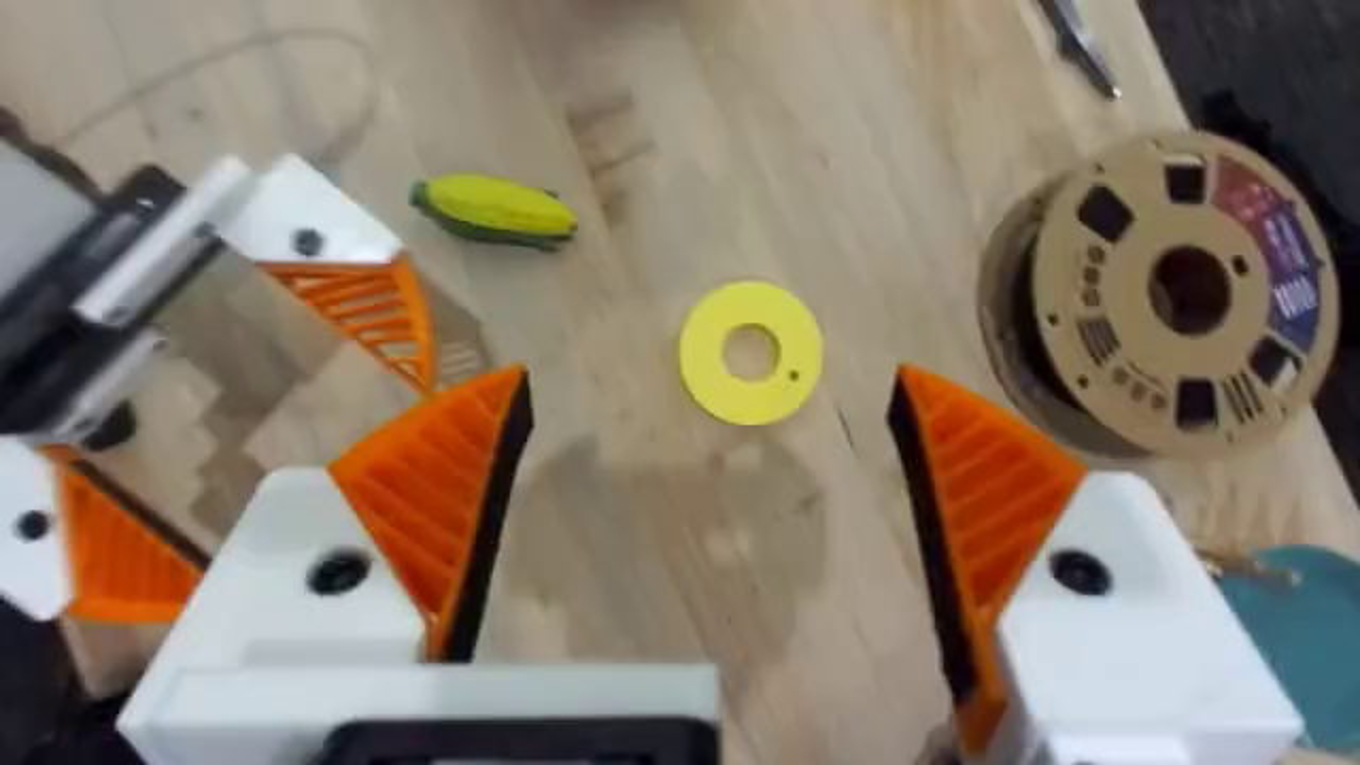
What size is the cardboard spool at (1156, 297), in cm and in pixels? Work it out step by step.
True span: about 18.4 cm
Opposite edges: (1090, 164), (1230, 445)
Apparent span = sqrt((1230 - 1090)^2 + (445 - 164)^2) = 314 px
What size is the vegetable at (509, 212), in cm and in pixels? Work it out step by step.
True span: about 9.5 cm
Opposite edges: (410, 196), (576, 223)
Apparent span = sqrt((576 - 410)^2 + (223 - 196)^2) = 168 px
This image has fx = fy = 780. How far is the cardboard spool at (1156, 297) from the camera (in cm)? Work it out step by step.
Depth = focal length * true span / apparent span = 780 * 18.4 / 314 = 45.7 cm
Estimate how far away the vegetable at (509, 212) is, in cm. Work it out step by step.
Depth = focal length * true span / apparent span = 780 * 9.5 / 168 = 44.1 cm
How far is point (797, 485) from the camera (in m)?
0.482
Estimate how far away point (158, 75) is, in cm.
45.8
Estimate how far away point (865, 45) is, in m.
0.524
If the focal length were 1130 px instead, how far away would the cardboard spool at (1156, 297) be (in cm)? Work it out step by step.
Depth = focal length * true span / apparent span = 1130 * 18.4 / 314 = 66.2 cm
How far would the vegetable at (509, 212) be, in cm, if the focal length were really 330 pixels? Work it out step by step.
Depth = focal length * true span / apparent span = 330 * 9.5 / 168 = 18.7 cm
